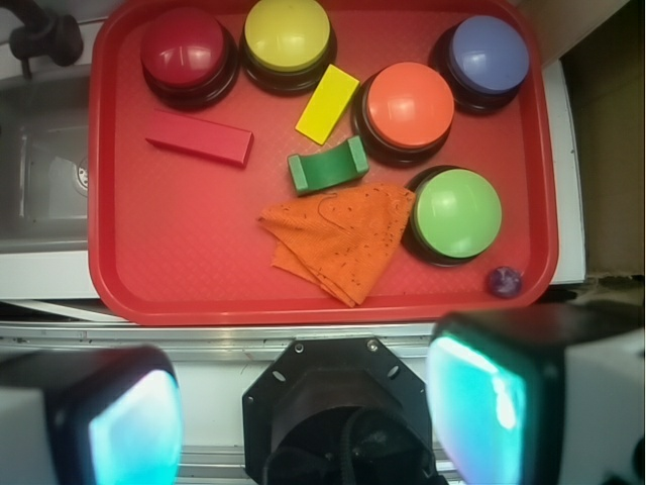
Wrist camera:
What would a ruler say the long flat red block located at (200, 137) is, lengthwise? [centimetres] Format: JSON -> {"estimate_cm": 9.3}
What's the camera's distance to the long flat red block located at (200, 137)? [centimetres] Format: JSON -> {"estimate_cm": 27.8}
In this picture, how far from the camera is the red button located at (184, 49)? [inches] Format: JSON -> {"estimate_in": 10.2}
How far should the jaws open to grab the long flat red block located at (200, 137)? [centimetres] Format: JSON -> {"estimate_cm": 2.9}
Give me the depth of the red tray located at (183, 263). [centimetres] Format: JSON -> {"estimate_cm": 28.7}
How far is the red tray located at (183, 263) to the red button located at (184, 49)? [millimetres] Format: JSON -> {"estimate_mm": 176}
